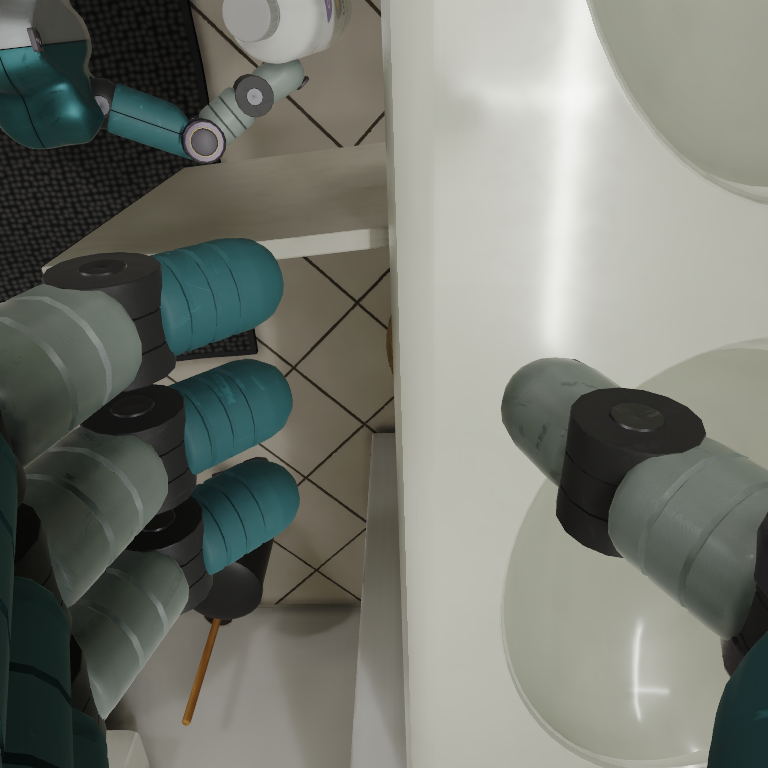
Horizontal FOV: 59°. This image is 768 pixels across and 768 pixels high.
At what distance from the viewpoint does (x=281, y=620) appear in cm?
184.3

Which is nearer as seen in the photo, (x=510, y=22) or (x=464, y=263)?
(x=510, y=22)

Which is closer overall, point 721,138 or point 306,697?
point 721,138

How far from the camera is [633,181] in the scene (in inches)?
18.06

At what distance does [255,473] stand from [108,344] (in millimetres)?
81

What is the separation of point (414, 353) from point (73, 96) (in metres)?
0.31

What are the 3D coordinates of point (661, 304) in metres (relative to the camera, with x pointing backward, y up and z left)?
(-0.501, 0.059, -0.206)

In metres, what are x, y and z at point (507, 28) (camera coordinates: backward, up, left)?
(-0.417, 0.219, -0.076)

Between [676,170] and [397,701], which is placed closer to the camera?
[676,170]

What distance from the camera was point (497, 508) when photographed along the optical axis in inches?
23.41

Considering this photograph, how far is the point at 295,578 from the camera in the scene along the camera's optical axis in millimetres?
1838

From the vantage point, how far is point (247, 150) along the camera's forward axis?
1.31m

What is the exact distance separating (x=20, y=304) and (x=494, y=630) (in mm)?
621

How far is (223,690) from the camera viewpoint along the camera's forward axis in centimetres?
165.6

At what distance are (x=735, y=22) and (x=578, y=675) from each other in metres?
0.69

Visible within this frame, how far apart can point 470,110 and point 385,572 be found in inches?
35.58

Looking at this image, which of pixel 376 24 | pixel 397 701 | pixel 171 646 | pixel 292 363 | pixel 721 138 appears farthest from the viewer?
pixel 171 646

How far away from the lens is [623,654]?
0.82 meters

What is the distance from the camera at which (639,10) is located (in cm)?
48.5

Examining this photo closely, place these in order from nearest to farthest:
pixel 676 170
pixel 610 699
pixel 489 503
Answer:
pixel 676 170, pixel 489 503, pixel 610 699

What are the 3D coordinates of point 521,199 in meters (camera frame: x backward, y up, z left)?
(-0.466, 0.127, -0.095)

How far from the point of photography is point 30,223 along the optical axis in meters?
1.37

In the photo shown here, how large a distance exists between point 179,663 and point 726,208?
66.83 inches
